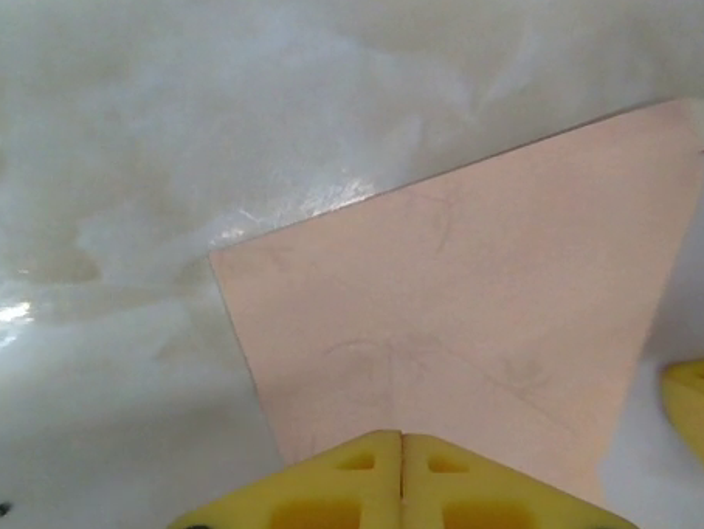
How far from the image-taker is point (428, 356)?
0.127 metres

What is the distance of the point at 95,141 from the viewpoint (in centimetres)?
10.4

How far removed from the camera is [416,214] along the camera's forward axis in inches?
4.89

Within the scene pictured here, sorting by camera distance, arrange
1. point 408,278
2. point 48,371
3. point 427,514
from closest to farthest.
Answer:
point 427,514
point 48,371
point 408,278

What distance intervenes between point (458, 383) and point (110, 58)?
9.1 cm

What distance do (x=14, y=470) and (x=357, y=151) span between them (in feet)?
0.264

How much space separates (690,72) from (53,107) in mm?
145

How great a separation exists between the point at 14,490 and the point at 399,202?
3.28 inches

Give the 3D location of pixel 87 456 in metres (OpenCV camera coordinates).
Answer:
(-0.045, 0.032, 0.107)

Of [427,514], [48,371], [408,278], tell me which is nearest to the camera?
[427,514]

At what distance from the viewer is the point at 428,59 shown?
0.403 ft

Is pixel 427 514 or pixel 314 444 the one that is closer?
pixel 427 514

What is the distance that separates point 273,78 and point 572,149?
7.0 cm

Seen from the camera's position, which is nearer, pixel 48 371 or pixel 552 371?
pixel 48 371

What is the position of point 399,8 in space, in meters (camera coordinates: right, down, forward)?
(0.010, -0.051, 0.120)

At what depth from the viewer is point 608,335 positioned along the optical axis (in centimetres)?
14.2

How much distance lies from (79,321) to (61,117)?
0.034 meters

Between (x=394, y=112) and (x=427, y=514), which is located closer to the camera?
(x=427, y=514)

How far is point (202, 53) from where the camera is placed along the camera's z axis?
10.8cm

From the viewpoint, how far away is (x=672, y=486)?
150 mm

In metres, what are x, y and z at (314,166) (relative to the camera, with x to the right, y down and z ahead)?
(-0.007, -0.019, 0.117)

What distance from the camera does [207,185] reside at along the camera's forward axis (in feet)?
0.362

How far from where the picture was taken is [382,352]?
0.124 meters
